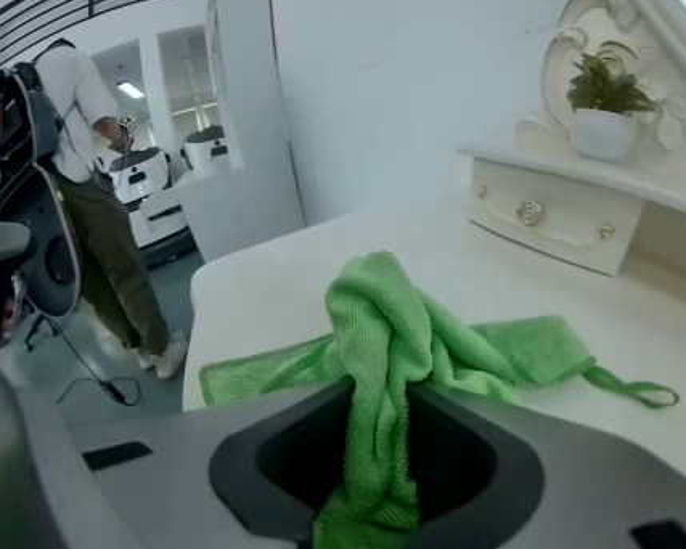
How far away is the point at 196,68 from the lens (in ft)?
8.624

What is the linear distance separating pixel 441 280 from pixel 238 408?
0.169 m

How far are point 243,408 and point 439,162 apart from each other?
495 mm

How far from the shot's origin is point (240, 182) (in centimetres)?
113.6

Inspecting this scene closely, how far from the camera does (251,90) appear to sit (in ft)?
3.112

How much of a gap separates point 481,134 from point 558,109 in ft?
0.496

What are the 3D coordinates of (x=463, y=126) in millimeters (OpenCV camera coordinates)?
(205, -261, 344)

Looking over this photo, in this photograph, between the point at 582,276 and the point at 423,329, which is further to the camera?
the point at 582,276

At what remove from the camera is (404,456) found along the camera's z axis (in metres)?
0.092

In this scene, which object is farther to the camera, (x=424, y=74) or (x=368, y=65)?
(x=368, y=65)

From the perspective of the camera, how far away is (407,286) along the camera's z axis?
107 mm

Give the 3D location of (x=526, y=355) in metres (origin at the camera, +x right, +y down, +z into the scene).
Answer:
(0.095, 0.046, 0.104)

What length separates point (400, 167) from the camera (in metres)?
0.535

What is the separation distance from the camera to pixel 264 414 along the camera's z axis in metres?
0.074

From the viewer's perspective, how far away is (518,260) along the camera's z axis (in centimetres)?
18.9

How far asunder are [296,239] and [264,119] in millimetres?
1080

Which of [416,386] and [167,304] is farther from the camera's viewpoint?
[167,304]

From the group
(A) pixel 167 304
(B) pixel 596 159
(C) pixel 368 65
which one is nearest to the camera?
(B) pixel 596 159

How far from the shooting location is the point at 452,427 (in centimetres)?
6.7

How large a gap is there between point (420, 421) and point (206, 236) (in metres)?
1.330

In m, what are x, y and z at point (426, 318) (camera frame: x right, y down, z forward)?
(0.037, 0.020, 0.104)

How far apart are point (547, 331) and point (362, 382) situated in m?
0.106

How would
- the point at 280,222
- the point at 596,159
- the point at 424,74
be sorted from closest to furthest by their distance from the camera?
the point at 596,159 → the point at 424,74 → the point at 280,222
